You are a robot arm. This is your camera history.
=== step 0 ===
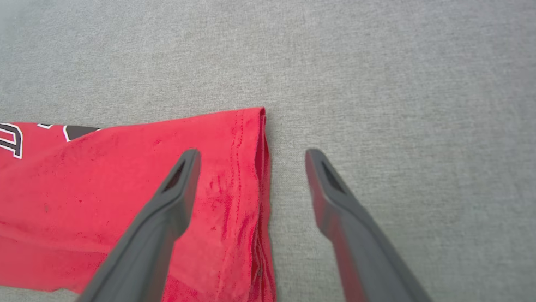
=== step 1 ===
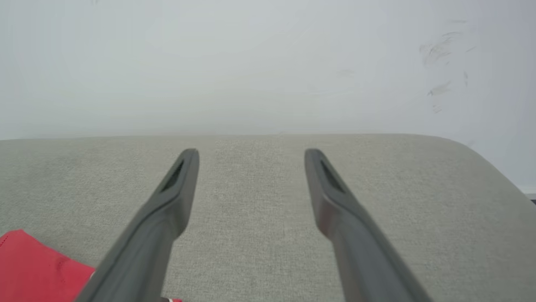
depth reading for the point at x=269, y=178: 0.383 meters
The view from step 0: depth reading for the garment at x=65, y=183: 0.197 meters
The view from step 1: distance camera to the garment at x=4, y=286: 0.234 meters
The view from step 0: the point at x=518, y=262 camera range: 0.144 meters
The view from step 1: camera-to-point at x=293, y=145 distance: 0.468 meters
